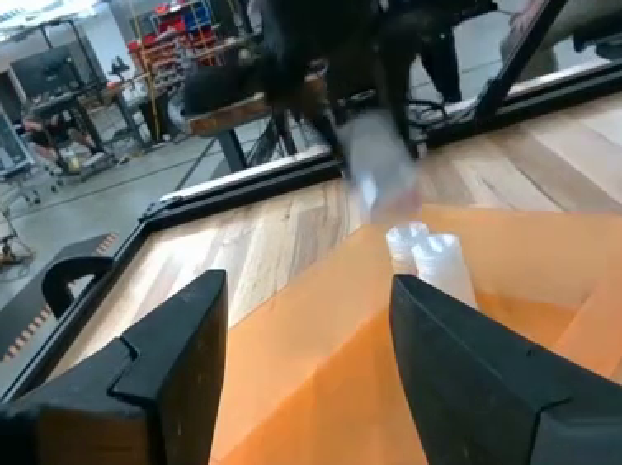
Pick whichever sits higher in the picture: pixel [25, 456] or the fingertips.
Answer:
the fingertips
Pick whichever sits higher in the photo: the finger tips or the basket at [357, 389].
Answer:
the finger tips
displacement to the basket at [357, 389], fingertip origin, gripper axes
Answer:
5.1 centimeters to the right / 18.7 centimeters down / 20.7 centimeters forward
